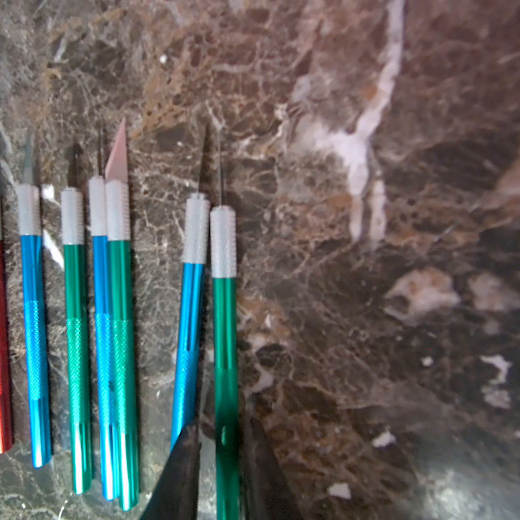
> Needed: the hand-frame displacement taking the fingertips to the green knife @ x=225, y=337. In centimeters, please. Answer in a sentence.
From the current fingertip position, the green knife @ x=225, y=337 is reached by moving 0.2 cm to the right, 2.7 cm up and 1.2 cm forward.
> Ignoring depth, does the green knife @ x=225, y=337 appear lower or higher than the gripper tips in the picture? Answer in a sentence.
The green knife @ x=225, y=337 is higher in the picture.
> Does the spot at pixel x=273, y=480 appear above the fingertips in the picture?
No.
